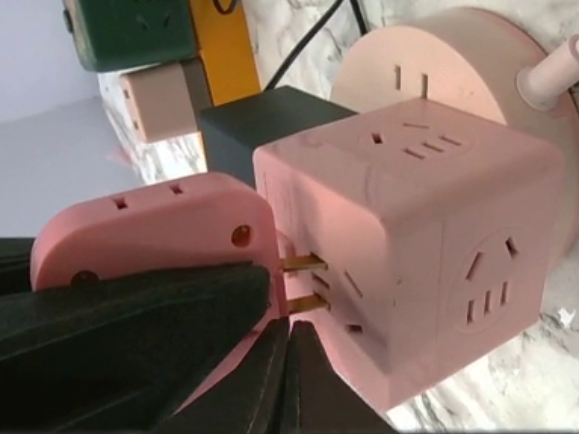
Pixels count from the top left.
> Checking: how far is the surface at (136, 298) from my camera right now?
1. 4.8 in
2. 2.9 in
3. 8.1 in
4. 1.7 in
1
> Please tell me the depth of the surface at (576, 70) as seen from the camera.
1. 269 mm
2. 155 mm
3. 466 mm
2
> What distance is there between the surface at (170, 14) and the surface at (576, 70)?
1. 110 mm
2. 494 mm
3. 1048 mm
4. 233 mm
4
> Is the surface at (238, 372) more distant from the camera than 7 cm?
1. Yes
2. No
1
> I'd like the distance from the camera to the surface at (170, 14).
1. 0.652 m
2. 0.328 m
2
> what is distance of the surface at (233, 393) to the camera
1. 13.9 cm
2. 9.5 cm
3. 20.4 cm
2
